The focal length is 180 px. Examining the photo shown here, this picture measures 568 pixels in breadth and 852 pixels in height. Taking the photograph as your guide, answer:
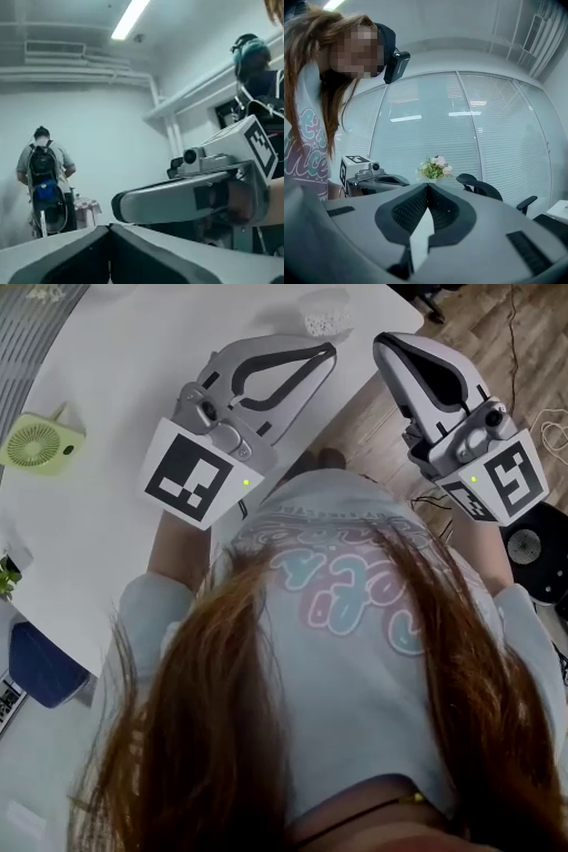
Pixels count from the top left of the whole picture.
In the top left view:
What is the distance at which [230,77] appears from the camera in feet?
8.368

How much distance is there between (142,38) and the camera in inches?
103.06

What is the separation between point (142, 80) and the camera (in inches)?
137.09

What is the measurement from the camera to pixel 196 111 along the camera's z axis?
128.21 inches

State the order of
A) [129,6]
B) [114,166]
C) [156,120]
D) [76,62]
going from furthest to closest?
[156,120] > [114,166] > [76,62] > [129,6]

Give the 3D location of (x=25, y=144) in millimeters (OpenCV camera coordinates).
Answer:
(-1677, 46, 2312)

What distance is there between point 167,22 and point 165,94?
1334mm

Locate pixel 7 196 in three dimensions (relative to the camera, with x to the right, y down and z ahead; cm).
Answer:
(-174.6, 76.3, 198.8)

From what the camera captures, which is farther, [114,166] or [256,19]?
[114,166]

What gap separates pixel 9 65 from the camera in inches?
87.02

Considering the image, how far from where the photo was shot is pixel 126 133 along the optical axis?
3348 mm

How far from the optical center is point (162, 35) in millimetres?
3148

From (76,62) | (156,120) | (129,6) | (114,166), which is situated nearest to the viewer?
(129,6)

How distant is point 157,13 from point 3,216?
3775 millimetres

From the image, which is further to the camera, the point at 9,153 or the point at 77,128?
the point at 77,128

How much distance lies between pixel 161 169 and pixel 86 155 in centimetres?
150.6

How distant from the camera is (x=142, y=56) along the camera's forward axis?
3.462m

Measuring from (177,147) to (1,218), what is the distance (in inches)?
120.54

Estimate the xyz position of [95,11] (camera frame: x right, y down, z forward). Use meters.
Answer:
(-0.612, -1.945, 2.313)

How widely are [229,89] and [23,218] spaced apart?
351.5 centimetres

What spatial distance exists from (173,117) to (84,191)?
2121mm

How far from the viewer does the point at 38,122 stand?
2.513 m

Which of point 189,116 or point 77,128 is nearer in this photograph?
point 77,128
